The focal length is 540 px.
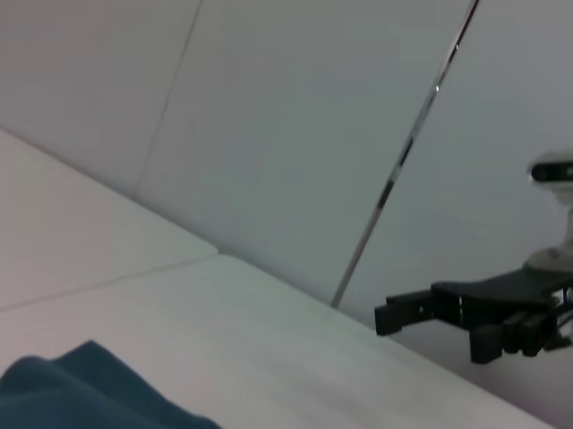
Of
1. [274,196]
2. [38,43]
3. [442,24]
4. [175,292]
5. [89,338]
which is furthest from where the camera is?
[38,43]

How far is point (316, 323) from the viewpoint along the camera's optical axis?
71.4 cm

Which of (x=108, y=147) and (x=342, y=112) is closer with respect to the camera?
(x=342, y=112)

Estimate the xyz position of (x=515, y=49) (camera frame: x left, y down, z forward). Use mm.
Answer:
(-296, -214, 696)

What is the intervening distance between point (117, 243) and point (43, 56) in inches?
17.31

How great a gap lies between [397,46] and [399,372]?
1.404 feet

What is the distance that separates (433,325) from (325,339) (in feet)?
0.590

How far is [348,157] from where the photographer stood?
0.778m

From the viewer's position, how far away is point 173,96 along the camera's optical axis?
868mm

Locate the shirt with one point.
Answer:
(81, 393)

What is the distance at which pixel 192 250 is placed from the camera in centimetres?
79.4

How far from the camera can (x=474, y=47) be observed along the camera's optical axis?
71.1cm

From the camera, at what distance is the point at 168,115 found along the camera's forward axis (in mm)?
875

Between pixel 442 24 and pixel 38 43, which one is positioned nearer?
pixel 442 24

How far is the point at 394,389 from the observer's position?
24.36 inches

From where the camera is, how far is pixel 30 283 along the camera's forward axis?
52.8cm

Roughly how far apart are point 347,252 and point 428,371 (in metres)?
0.194

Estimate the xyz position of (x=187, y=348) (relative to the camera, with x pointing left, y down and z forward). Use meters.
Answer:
(0.090, 0.126, 0.530)
